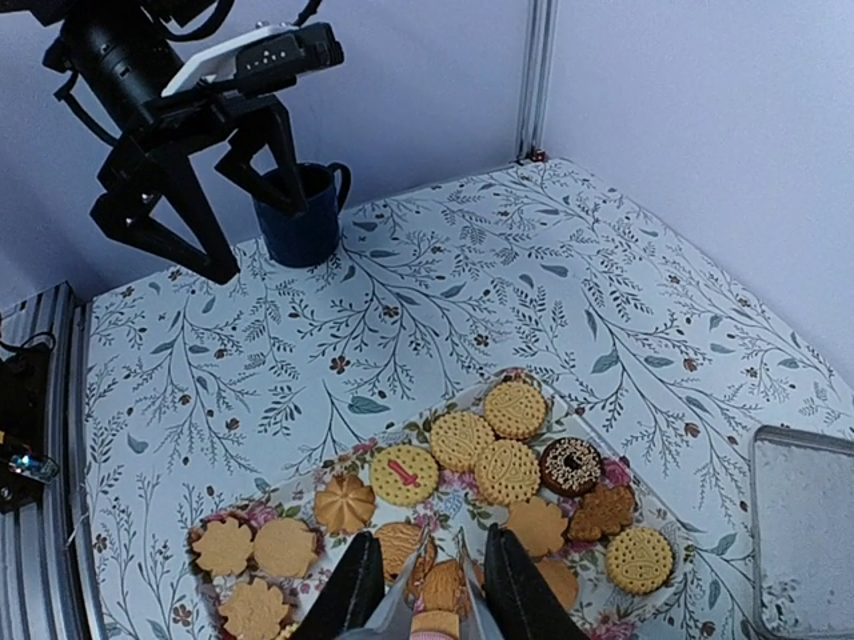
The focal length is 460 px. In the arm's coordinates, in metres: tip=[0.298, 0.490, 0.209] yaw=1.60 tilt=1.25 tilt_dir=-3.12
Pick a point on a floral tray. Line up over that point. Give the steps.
Floral tray: at (603, 610)
Spot straight below the gripper: (432, 638)
Error right in the picture ~ 0.109 m
Error up in the picture ~ 0.008 m
Picture right, in the arm's axes = (cos(yaw), sin(yaw)) = (cos(1.60), sin(1.60)) = (-0.029, 1.000)
Picture up, in the arm's axes = (-sin(yaw), cos(yaw)) = (-1.000, -0.029)
Move = error right * picture right + error up * picture up = 0.109 * (-0.029, 1.000) + 0.008 * (-1.000, -0.029) = (-0.011, 0.109) m
Target = tip + move = (0.298, 0.490) + (-0.011, 0.109) = (0.287, 0.599) m
Length of the move = sqrt((-0.011)**2 + 0.109**2) = 0.110 m
Lined up before moving (within 0.02 m)? 0.110 >= 0.02, so no
